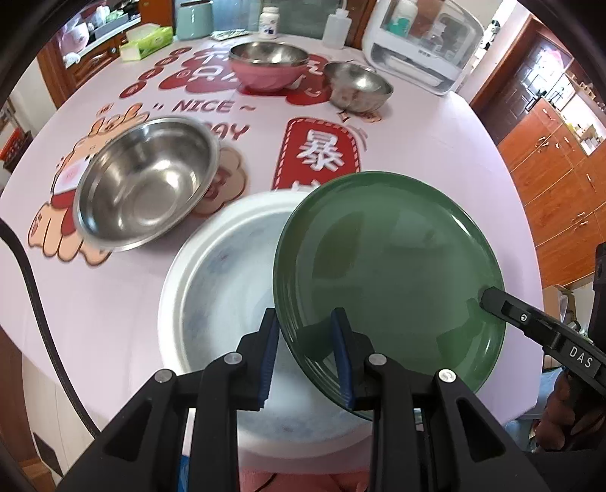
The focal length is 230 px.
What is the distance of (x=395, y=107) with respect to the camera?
1.125ft

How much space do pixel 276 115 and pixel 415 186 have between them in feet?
0.702

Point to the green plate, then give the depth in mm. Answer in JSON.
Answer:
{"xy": [390, 273], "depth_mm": 148}

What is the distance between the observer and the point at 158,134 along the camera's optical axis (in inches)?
7.40

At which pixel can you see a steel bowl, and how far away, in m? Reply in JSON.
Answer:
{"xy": [148, 181], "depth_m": 0.204}

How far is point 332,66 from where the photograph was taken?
0.884 ft

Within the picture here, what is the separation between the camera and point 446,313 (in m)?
0.140

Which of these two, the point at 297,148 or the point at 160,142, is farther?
the point at 297,148

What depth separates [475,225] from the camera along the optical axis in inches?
6.07

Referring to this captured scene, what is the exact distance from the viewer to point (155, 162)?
20.5 cm

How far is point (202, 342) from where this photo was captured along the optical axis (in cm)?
16.0

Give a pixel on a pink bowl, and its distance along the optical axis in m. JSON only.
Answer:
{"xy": [264, 74], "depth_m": 0.240}

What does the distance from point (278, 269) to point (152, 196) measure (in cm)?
17.7

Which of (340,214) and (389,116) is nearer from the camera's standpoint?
(340,214)

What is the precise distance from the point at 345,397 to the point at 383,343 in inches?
2.66

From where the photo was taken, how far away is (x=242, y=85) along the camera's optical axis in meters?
0.294

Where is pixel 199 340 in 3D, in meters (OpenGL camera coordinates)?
(-0.079, -0.064, -0.159)

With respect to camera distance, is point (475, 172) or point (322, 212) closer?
point (322, 212)

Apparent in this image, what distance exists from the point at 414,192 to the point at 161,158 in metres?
0.253

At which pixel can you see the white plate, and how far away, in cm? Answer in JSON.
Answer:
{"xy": [227, 273], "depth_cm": 17.8}

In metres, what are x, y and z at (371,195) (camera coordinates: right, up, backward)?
(0.050, 0.044, -0.159)
